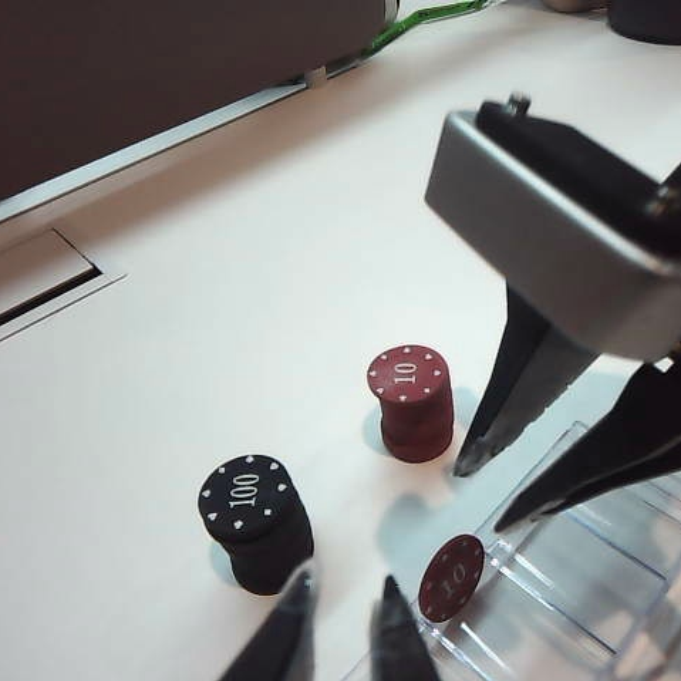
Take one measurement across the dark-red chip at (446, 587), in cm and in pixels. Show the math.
Physical span ≈ 3.8 cm
Edge pixels: (430, 620), (472, 536)
Span in pixels = √((472 - 430)² + (620 - 536)²) = 94 px
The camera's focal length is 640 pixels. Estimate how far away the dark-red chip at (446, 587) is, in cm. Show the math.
Distance = focal length · physical span / span in pixels = 640 · 3.8 / 94 = 25.9 cm
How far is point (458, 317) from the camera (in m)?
0.421
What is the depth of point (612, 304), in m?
0.133
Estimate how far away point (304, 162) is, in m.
0.585
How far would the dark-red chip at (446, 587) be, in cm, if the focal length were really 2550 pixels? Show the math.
Distance = focal length · physical span / span in pixels = 2550 · 3.8 / 94 = 103.1 cm
